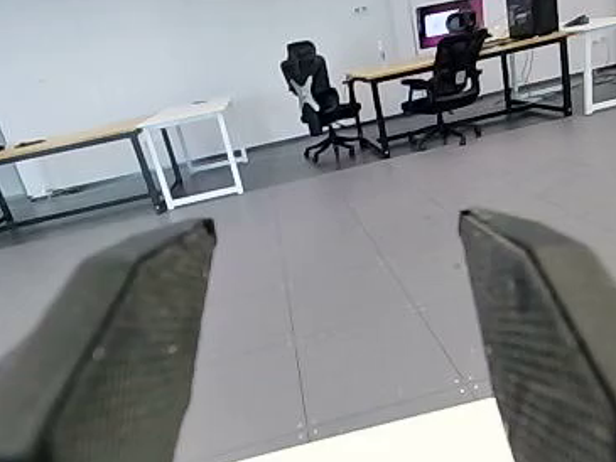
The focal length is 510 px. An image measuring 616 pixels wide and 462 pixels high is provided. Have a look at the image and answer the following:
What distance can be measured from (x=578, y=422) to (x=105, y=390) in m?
0.056

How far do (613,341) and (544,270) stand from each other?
1.2 centimetres

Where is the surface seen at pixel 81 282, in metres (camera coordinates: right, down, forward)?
(-0.031, 0.007, 0.070)

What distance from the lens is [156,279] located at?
7.5 centimetres

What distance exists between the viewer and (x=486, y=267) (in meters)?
0.083

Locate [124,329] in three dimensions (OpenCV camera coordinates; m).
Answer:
(-0.024, 0.013, 0.067)

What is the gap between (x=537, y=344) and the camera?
68mm

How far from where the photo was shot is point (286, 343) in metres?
1.791

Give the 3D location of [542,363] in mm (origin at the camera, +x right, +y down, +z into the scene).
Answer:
(31, 17, 68)

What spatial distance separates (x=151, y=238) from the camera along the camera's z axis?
0.265ft

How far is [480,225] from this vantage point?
0.085 metres

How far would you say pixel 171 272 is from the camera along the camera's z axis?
0.080 meters

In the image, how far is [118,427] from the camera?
66 millimetres

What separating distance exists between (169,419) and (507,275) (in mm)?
55

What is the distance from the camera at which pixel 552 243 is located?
0.234 ft
